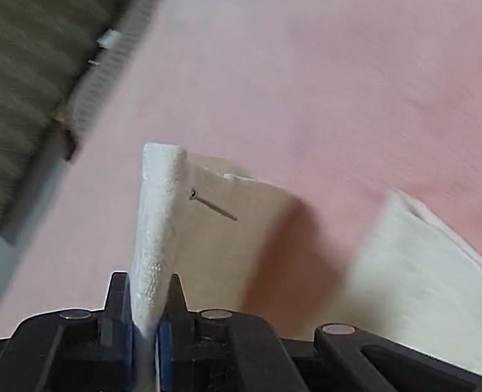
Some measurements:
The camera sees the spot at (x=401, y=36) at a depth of 0.24m.
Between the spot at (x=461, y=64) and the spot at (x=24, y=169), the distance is 1.33m.
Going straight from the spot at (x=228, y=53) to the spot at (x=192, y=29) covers 0.12m.
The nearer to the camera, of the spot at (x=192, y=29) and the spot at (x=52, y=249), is the spot at (x=192, y=29).
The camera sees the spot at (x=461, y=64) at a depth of 0.20m.
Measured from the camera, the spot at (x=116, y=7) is 1.32m away.
